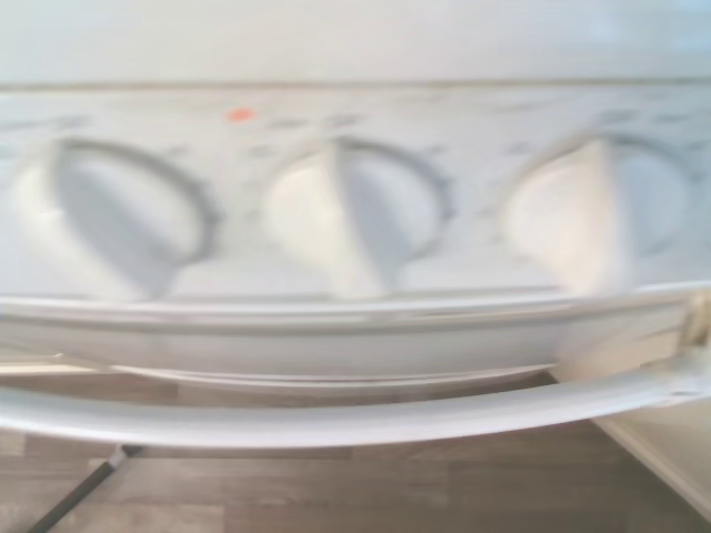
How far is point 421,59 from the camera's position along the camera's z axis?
0.157 meters

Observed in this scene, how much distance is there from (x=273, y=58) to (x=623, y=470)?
3.345 ft

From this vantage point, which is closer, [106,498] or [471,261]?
[471,261]

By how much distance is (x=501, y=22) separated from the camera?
0.494 feet

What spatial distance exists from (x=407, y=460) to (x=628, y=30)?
0.933 metres

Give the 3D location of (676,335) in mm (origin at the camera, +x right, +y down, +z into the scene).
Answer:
(133, 28, 287)

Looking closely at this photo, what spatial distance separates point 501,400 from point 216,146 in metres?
0.158

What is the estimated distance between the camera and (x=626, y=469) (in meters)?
1.019

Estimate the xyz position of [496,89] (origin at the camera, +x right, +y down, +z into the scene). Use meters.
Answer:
(0.032, -0.045, 0.164)

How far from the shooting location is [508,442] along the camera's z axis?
1.023 m

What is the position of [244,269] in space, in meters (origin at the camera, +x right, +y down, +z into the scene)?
(-0.040, 0.000, 0.219)

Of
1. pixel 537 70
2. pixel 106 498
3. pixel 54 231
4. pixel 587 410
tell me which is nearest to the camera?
pixel 537 70

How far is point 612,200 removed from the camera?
0.169m

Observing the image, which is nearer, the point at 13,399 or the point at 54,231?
the point at 54,231

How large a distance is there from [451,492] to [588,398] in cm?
80.1

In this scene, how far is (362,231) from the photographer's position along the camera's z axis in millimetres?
173

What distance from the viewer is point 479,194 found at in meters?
0.194

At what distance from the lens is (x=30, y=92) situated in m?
0.165

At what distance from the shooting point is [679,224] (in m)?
0.194

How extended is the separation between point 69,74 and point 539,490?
39.04 inches

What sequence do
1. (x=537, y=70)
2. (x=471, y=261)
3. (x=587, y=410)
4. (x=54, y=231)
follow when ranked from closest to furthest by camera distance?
(x=537, y=70)
(x=54, y=231)
(x=471, y=261)
(x=587, y=410)

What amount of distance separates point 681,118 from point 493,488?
925mm

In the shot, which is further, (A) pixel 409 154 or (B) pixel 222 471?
(B) pixel 222 471
